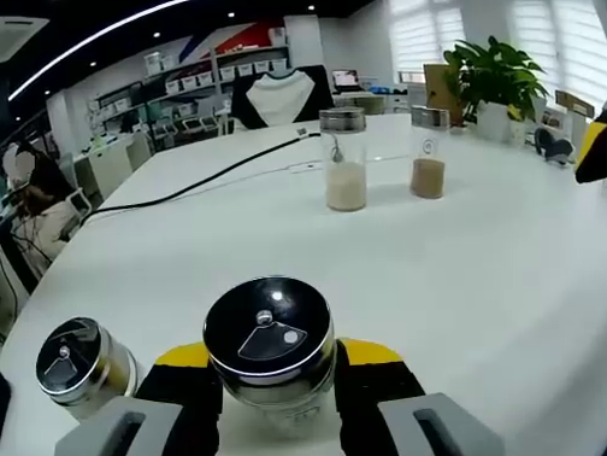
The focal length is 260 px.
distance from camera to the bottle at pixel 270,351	7 centimetres
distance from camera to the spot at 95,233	34 centimetres
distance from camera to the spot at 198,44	371 centimetres
